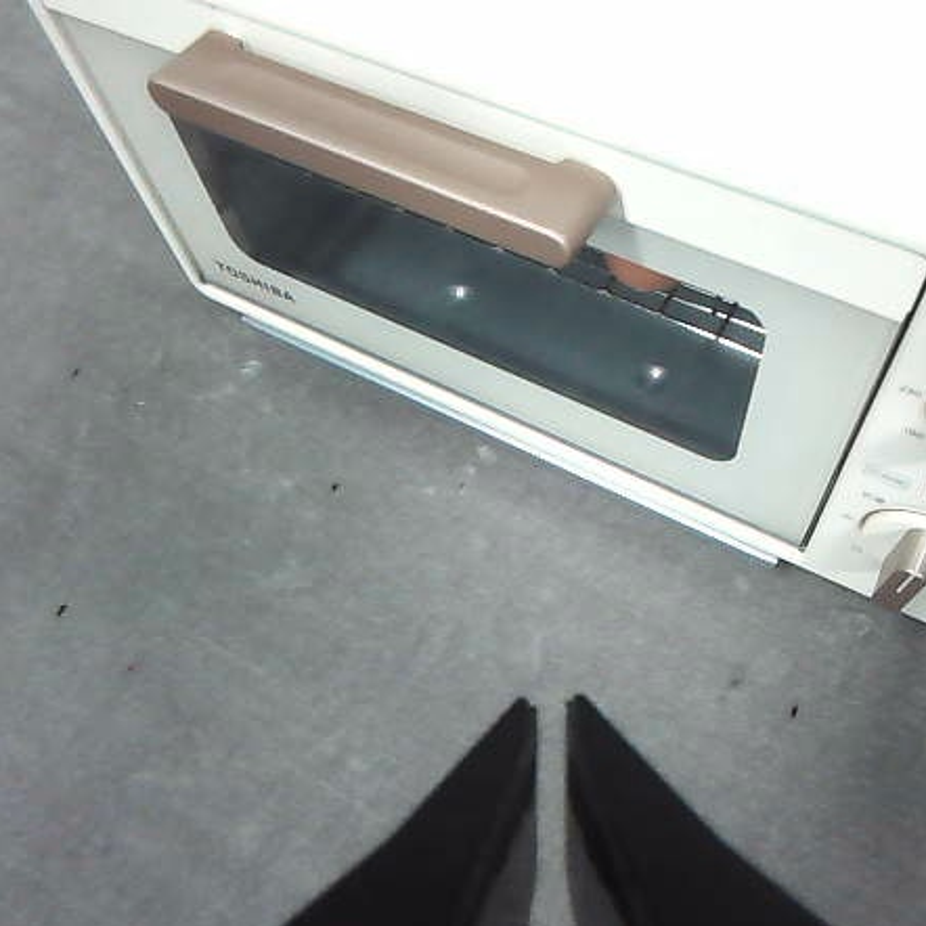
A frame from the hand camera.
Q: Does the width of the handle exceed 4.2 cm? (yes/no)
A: no
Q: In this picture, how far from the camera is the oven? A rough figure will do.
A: 23 cm
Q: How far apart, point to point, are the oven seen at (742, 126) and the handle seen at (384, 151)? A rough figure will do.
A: 9 cm
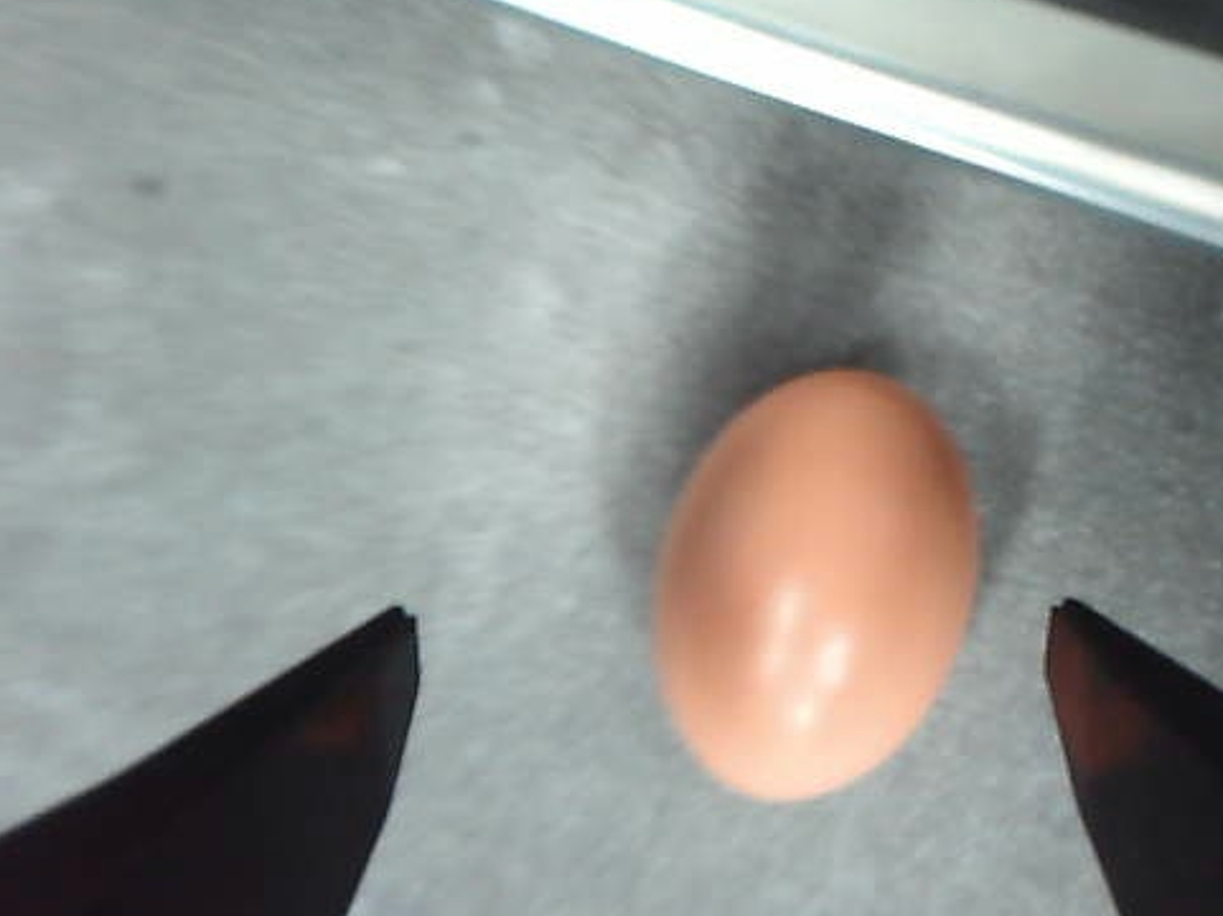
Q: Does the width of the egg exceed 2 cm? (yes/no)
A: yes
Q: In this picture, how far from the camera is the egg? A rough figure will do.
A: 15 cm
